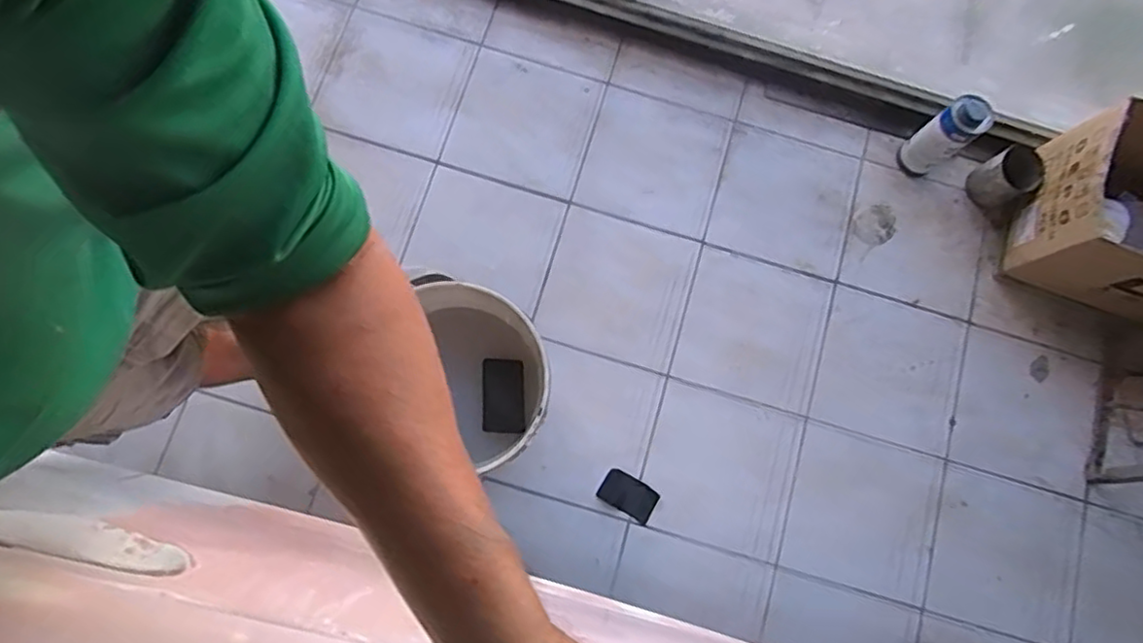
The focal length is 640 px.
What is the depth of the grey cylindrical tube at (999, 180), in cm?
142.5
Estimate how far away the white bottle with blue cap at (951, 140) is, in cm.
137.9
